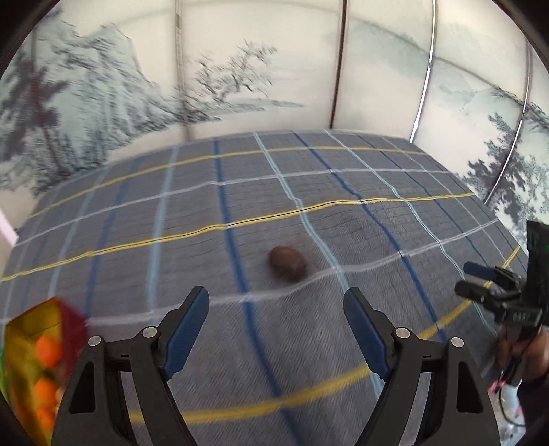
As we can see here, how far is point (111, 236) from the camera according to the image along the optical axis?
25.7cm

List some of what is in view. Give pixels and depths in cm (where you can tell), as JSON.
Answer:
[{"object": "painted screen", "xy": [240, 79], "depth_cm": 50.1}, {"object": "box", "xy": [31, 353]}, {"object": "single brown fruit", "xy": [287, 263], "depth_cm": 21.1}]

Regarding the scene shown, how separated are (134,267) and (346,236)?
28.3cm

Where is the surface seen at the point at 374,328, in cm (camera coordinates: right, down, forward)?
(4.0, 3.9, 7.2)

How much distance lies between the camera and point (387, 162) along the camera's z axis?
1.508 feet

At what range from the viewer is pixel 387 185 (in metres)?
0.377

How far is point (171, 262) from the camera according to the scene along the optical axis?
235mm

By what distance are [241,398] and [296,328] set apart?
84 mm

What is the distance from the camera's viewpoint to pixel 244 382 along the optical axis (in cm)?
15.0

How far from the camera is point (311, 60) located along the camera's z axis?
1.620 ft

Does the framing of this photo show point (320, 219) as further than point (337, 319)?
Yes

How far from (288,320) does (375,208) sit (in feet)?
0.779

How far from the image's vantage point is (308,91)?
22.60 inches

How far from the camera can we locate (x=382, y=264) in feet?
0.798

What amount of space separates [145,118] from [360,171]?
2.010ft

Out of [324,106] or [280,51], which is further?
[324,106]

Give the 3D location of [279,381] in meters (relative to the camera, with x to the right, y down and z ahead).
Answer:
(0.003, 0.128, 0.149)

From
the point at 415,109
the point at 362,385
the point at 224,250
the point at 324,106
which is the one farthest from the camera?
the point at 415,109
